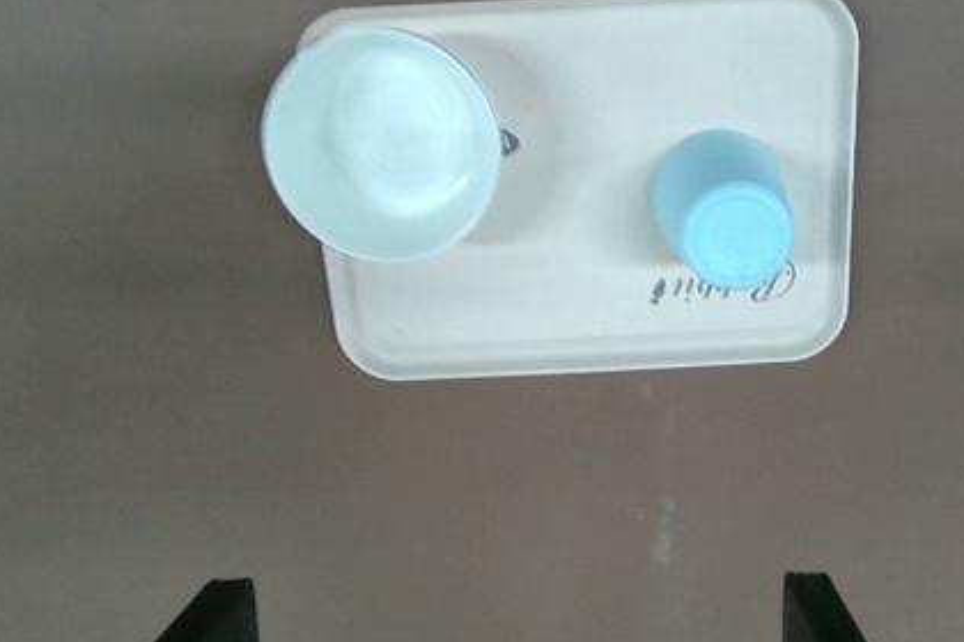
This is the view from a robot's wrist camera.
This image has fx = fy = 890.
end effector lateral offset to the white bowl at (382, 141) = 9.8 cm to the left
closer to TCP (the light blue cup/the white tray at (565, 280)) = The light blue cup
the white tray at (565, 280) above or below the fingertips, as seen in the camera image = Above
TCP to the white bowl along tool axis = 32.8 cm
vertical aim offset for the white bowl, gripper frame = 9.6 cm up
